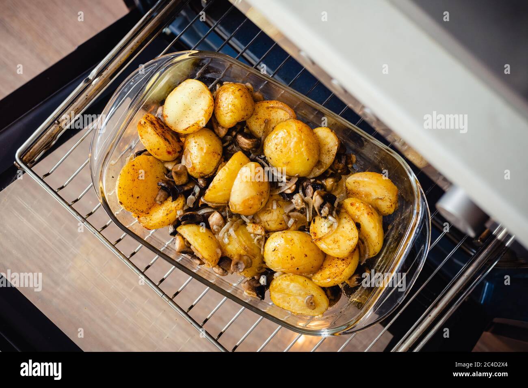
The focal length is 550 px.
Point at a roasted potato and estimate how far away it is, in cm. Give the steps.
Position in the image: (366, 225)
Edges: (353, 197), (377, 253)
Size in pixels = sqrt((377 - 353)**2 + (253 - 197)**2) = 61 px
True size ~ 6.0 cm
Depth = focal length * true size / size in pixels = 550 * 6.0 / 61 = 54.1 cm
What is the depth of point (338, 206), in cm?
54.3
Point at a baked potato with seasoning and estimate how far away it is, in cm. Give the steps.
Position in the image: (139, 184)
Edges: (128, 210), (151, 156)
Size in pixels = sqrt((151 - 128)**2 + (210 - 156)**2) = 59 px
True size ~ 6.0 cm
Depth = focal length * true size / size in pixels = 550 * 6.0 / 59 = 55.9 cm
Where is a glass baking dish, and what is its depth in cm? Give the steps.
Position in the image: (309, 112)
Edges: (111, 98), (414, 275)
Size in pixels = sqrt((414 - 111)**2 + (275 - 98)**2) = 351 px
True size ~ 37.9 cm
Depth = focal length * true size / size in pixels = 550 * 37.9 / 351 = 59.4 cm
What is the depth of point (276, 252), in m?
0.537
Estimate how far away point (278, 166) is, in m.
0.538
